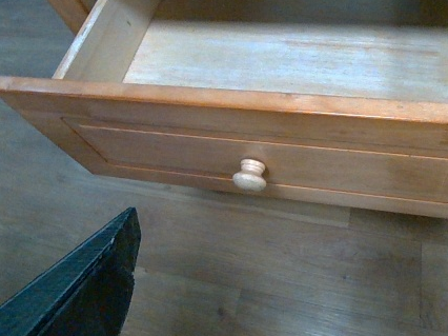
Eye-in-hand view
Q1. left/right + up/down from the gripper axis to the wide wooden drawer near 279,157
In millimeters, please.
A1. 1 mm left, 97 mm down.

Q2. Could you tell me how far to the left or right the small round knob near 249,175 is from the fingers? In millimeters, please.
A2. 22 mm left.

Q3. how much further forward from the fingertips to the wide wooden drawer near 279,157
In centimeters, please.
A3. 17 cm.

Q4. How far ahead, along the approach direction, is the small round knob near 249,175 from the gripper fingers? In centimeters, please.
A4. 16 cm.

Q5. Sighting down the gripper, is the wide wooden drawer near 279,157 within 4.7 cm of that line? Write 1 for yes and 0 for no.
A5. 0

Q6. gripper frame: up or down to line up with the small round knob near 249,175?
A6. Down.

